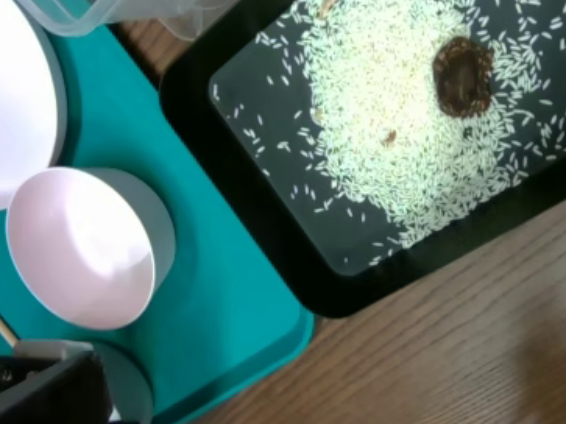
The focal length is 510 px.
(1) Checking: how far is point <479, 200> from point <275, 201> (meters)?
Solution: Close to 0.135 metres.
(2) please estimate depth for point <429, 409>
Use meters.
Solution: The depth is 0.365 metres.
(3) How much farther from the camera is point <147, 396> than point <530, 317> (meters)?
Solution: I'd say 0.134 metres.
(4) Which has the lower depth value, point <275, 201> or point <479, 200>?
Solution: Point <479, 200> is the nearer one.
